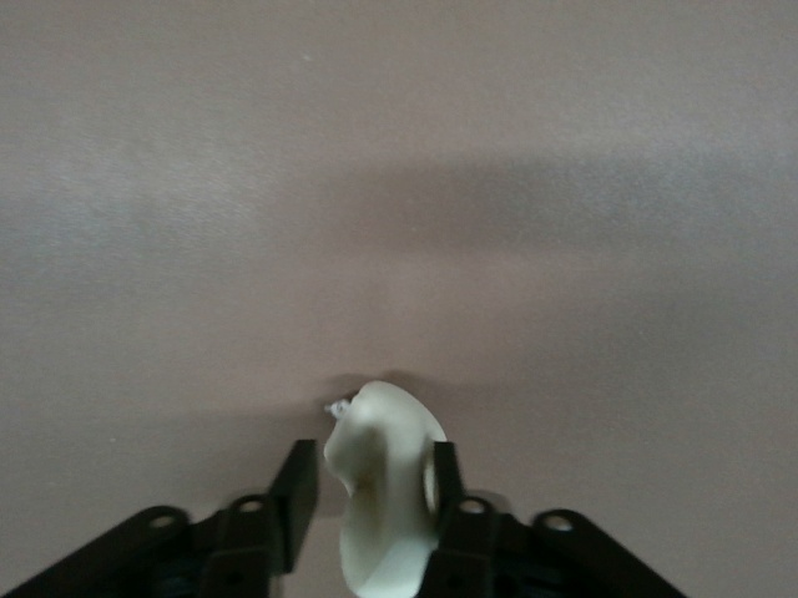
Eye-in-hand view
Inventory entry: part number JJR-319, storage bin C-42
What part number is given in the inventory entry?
The part number is JJR-319.
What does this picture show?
It shows a black two-jawed gripper around a glossy, curved, off-white object, with a plain greyish-brown surface behind it.
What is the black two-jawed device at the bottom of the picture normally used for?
It is normally used for grasping and holding objects.
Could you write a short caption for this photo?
A smooth, off-white object sits between the black jaws of a gripper above a plain surface.
Where is the point located at (384, 480) relative to my fingertips, in my own frame? No need to be exact.
0 cm right, 1 cm up, 2 cm back
